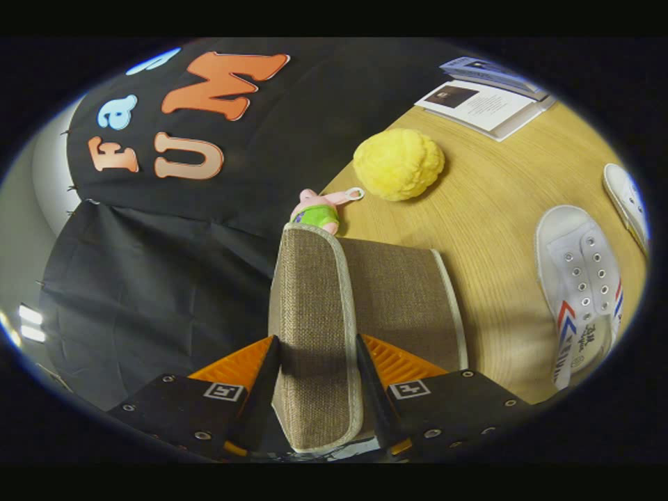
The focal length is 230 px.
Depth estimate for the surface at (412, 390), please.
About 0.068 m.
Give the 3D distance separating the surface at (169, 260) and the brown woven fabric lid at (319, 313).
About 0.993 m.
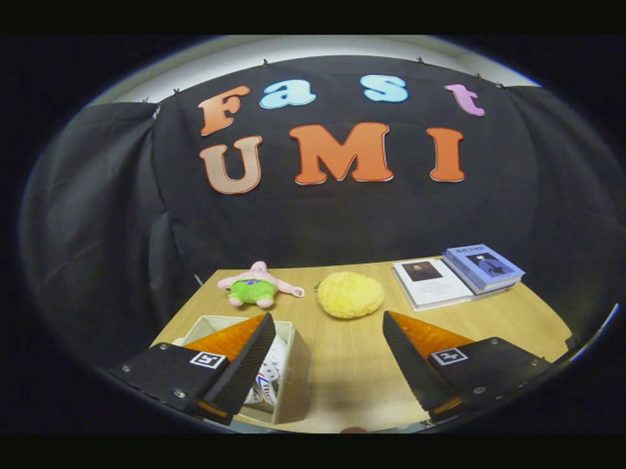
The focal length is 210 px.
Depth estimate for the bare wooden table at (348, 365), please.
About 0.350 m.
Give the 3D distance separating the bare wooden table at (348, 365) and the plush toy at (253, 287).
About 0.326 m.
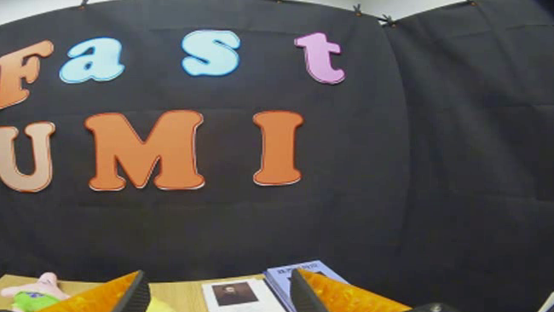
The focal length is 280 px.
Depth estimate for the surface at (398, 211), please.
About 1.052 m.
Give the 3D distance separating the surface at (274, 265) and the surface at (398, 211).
About 0.563 m.
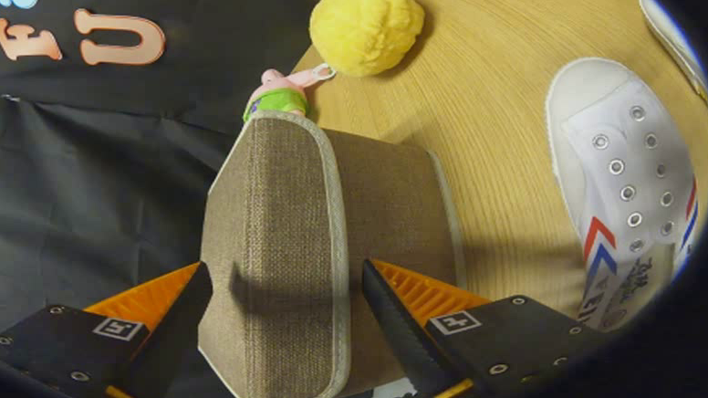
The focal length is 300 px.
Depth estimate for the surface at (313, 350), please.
About 0.124 m.
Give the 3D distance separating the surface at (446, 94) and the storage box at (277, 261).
About 0.235 m.
